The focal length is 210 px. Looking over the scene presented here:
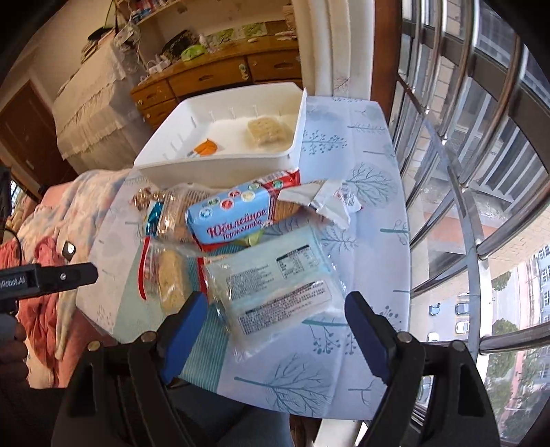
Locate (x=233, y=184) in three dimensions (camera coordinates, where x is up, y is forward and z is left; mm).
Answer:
(89, 344, 72)

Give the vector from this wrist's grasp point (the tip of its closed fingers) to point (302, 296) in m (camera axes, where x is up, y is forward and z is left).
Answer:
(-0.029, 0.092, -0.029)

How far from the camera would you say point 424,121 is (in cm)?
31.5

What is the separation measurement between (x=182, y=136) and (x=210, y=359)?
494 mm

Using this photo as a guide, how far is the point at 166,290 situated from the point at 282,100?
44.1cm

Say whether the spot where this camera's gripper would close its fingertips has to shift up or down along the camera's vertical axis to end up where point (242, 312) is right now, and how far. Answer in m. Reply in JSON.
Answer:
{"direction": "down", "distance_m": 0.050}

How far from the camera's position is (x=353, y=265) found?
268 millimetres

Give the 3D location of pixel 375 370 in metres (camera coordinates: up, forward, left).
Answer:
(-0.055, 0.066, -0.041)

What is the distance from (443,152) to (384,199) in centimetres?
15.5

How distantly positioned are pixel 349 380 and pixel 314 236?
0.193 meters

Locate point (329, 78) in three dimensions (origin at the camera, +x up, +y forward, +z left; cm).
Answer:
(40.3, 41.0, -13.8)

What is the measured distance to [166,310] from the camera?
0.736 feet

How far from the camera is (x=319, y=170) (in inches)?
13.77

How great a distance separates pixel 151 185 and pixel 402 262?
52.4 centimetres

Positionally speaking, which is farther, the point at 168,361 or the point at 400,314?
the point at 400,314

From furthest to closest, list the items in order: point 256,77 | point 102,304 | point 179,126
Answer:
point 256,77, point 179,126, point 102,304

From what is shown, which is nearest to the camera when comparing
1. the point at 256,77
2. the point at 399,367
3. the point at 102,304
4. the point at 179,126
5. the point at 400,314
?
the point at 399,367

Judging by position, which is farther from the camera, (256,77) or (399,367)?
(256,77)

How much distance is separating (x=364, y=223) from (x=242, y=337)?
229mm

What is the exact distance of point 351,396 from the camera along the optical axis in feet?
0.631

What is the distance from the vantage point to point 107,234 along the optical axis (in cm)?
38.5

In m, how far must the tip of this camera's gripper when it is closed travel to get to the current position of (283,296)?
0.103

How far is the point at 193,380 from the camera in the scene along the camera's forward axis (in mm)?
230

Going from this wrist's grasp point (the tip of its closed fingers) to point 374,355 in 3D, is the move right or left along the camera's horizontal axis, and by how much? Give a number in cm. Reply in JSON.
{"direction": "right", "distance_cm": 4.0}

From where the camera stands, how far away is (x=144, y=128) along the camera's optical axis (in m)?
1.184

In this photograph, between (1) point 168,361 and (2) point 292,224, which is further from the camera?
(2) point 292,224

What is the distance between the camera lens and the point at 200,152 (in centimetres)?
40.3
